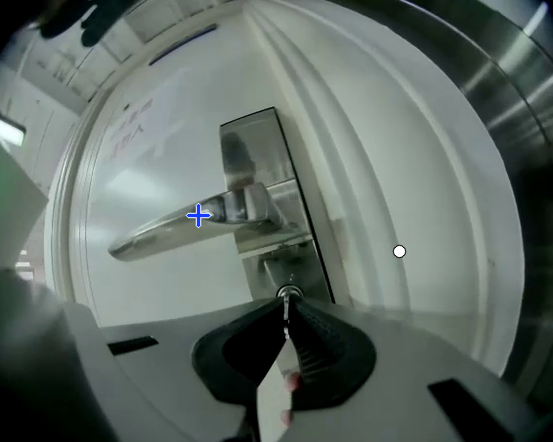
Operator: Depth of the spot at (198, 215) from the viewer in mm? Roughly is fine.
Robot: Around 70 mm.
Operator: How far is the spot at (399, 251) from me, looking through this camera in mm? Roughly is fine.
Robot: Around 80 mm.
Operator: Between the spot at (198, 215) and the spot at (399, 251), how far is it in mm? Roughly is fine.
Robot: Around 124 mm.
